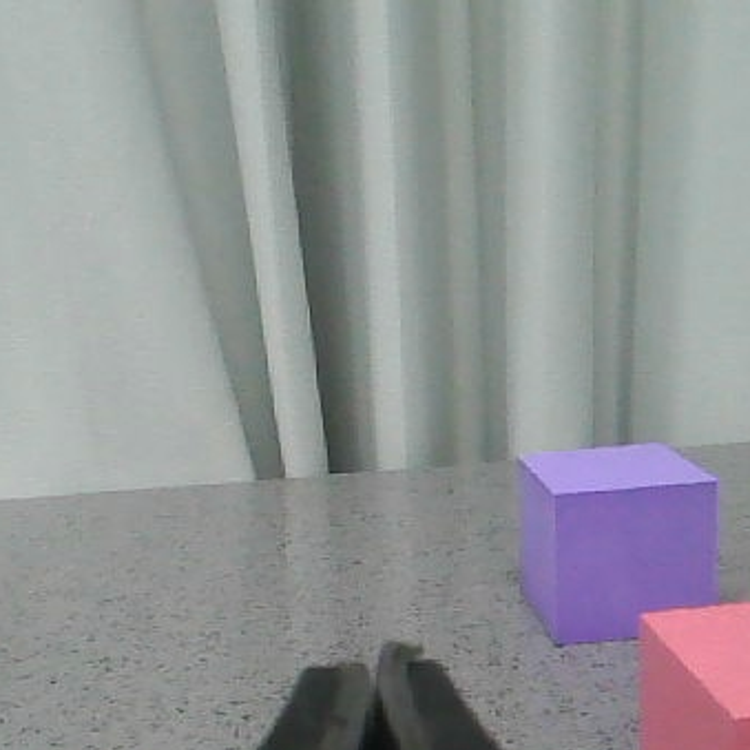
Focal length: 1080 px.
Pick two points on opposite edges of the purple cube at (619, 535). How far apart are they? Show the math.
Physical span: about 7.7 cm
Edge pixels: (613, 448), (626, 638)
Span in the image = sqrt((626 - 613)^2 + (638 - 448)^2) = 190 px
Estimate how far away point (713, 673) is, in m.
0.253
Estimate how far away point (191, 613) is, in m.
0.463
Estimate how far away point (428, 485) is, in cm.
62.9
